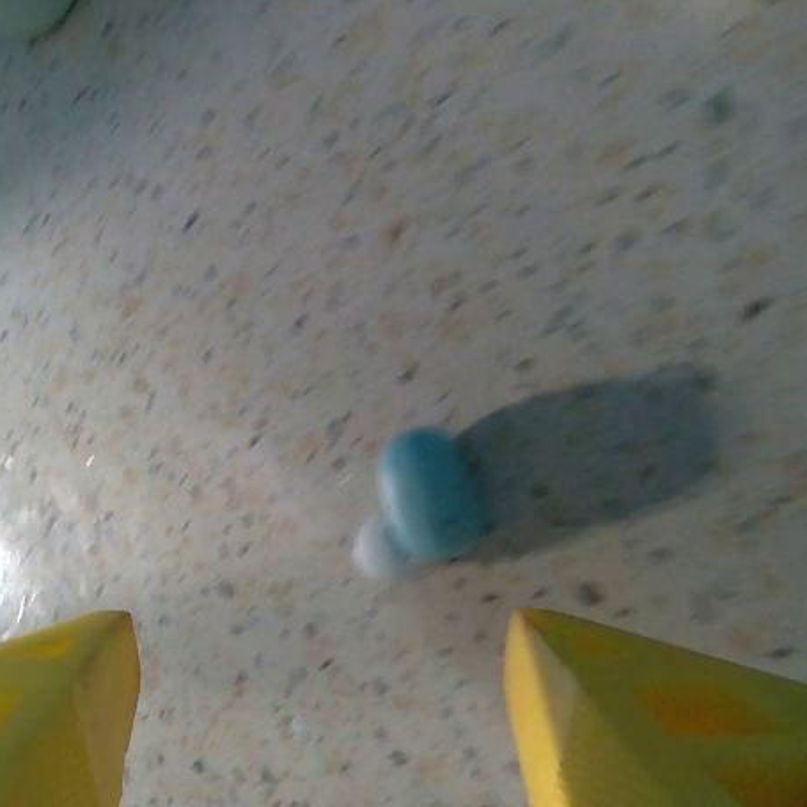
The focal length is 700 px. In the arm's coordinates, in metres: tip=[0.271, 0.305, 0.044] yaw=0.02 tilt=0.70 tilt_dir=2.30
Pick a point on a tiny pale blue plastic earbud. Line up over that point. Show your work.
Tiny pale blue plastic earbud: at (431, 522)
Where the gripper would land: (411, 591)
Gap right in the picture: about 0.007 m
Gap up in the picture: about 0.014 m
Picture right, in the arm's axes = (cos(yaw), sin(yaw)) = (cos(0.02), sin(0.02)) = (1.000, 0.020)
Picture up, in the arm's axes = (-sin(yaw), cos(yaw)) = (-0.020, 1.000)
Move = gap right * picture right + gap up * picture up = 0.007 * (1.000, 0.020) + 0.014 * (-0.020, 1.000) = (0.007, 0.014) m
Goal = tip + move = (0.271, 0.305) + (0.007, 0.014) = (0.278, 0.319) m
Length of the move = sqrt(0.007^2 + 0.014^2) = 0.016 m
Lined up already (within 0.02 m)? 0.016 < 0.02, so yes
